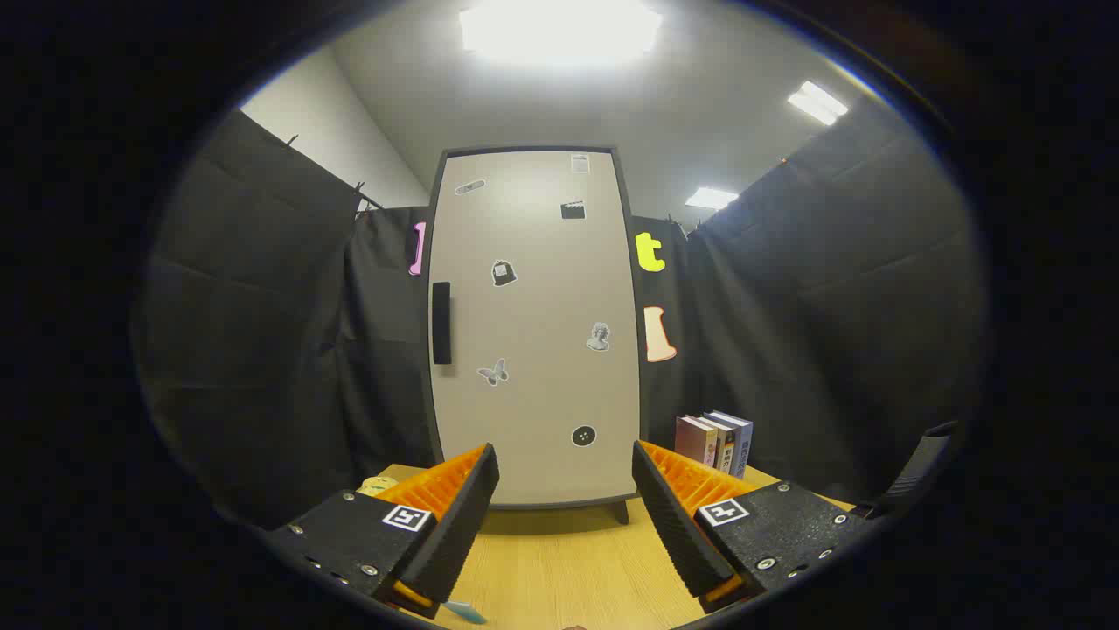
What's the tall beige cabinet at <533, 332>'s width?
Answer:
It's about 31 centimeters across.
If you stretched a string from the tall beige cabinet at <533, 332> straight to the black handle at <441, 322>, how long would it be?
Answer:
The distance is about 13 centimeters.
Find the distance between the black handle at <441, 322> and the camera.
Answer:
Looks like 38 centimeters.
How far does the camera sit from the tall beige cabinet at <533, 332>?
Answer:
Looks like 41 centimeters.
